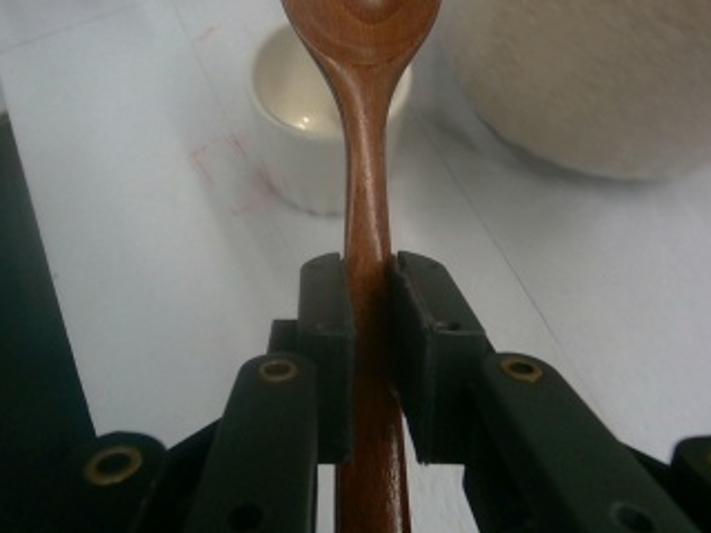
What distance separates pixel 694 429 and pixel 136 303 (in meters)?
0.250

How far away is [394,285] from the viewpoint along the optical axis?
0.094 metres

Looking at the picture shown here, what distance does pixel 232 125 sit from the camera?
0.255 m

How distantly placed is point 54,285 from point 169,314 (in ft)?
0.194

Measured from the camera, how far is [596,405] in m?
0.213

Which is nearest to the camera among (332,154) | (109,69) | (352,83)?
(352,83)

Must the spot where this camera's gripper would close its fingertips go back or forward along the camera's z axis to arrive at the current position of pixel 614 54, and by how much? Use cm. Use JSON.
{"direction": "forward", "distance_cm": 5.2}

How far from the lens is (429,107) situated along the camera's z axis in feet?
0.861

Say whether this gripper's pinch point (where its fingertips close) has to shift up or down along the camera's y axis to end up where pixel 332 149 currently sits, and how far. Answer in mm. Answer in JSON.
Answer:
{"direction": "up", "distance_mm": 50}

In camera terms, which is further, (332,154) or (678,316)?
(678,316)

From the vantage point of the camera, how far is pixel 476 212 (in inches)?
9.51

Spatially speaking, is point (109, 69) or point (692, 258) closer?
point (692, 258)

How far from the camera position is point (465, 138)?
25.6 cm

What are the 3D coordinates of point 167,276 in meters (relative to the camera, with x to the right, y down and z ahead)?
(-0.089, 0.005, 0.224)

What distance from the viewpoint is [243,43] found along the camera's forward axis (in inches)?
10.77

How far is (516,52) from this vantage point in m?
0.190

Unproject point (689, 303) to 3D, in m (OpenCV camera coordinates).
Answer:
(0.153, 0.017, 0.230)

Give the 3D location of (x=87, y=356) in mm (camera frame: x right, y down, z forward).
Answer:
(-121, 41, 210)

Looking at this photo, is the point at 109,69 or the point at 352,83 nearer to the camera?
the point at 352,83

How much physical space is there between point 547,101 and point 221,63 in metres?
0.175

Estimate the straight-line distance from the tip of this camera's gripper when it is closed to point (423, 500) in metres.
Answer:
0.126

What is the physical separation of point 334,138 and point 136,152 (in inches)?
5.16

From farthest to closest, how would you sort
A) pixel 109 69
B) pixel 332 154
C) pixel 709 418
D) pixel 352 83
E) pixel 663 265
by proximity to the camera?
pixel 109 69 > pixel 663 265 > pixel 709 418 > pixel 332 154 > pixel 352 83

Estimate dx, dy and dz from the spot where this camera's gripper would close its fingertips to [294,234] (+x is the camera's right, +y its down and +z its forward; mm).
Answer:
(-32, -22, 122)

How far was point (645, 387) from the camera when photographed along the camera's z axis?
0.216 meters

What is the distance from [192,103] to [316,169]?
11.0 centimetres

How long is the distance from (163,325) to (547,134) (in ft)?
0.625
